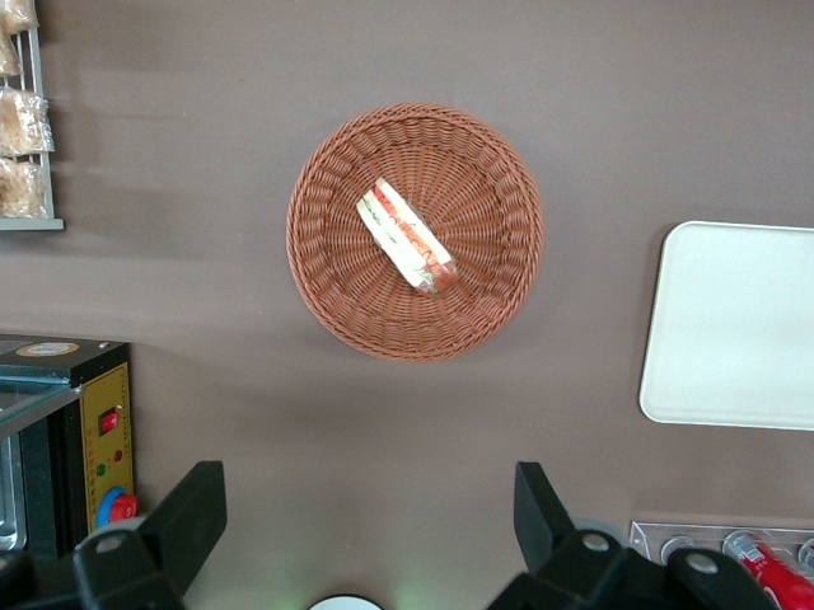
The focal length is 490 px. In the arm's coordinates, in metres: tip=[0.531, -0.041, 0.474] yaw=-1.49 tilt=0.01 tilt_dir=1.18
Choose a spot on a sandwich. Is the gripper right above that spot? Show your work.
Sandwich: pixel (403, 238)
Spot straight below the gripper: (403, 294)
Error right in the image ~ 0.003 m
Error up in the image ~ 0.071 m
Image right, in the arm's axes = (cos(yaw), sin(yaw)) = (cos(-1.49), sin(-1.49)) = (0.081, -0.997)
Image up, in the arm's axes = (-sin(yaw), cos(yaw)) = (0.997, 0.081)
Move = error right * image right + error up * image up = 0.003 * (0.081, -0.997) + 0.071 * (0.997, 0.081) = (0.071, 0.003) m
New position = tip + move = (0.531, -0.041) + (0.071, 0.003) = (0.602, -0.038) m
Distance to move = sqrt(0.071**2 + 0.003**2) = 0.071 m
Lined up (within 0.02 m)? 0.071 >= 0.02, so no
